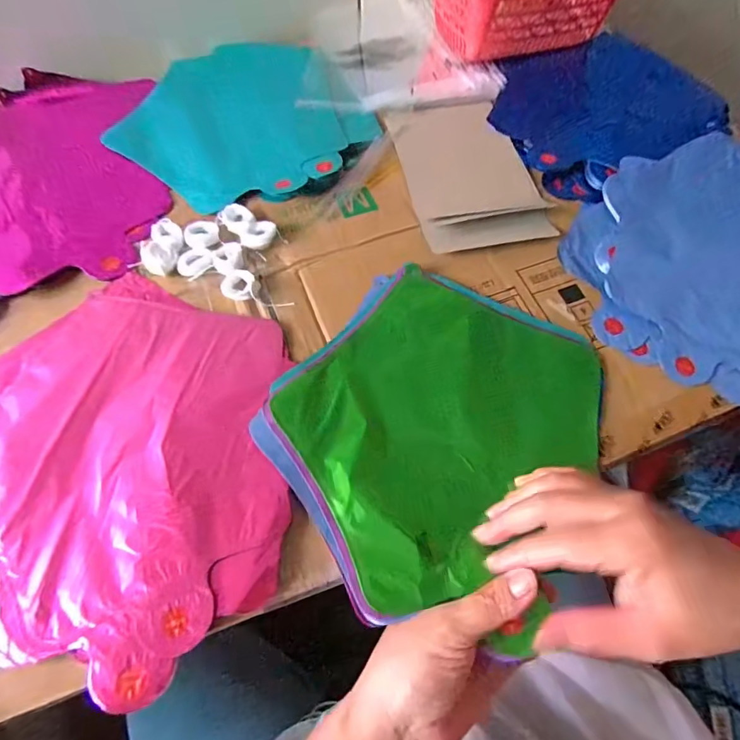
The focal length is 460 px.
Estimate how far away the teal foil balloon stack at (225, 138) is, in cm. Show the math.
Edges: (175, 193), (321, 55)
Real size: about 20.6 cm
Size in pixels = sqrt((321 - 175)^2 + (193 - 55)^2) = 201 px
Depth = focal length * real size / size in pixels = 460 * 20.6 / 201 = 47.1 cm
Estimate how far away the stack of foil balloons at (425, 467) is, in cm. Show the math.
Edges: (591, 344), (346, 590)
Real size: about 24.6 cm
Size in pixels = sqrt((591 - 346)^2 + (590 - 344)^2) = 347 px
Depth = focal length * real size / size in pixels = 460 * 24.6 / 347 = 32.6 cm
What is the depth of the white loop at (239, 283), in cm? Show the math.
Edges: (220, 285), (258, 285)
Real size: about 3.1 cm
Size in pixels = 258 - 220 = 38 px
Depth = focal length * real size / size in pixels = 460 * 3.1 / 38 = 37.5 cm
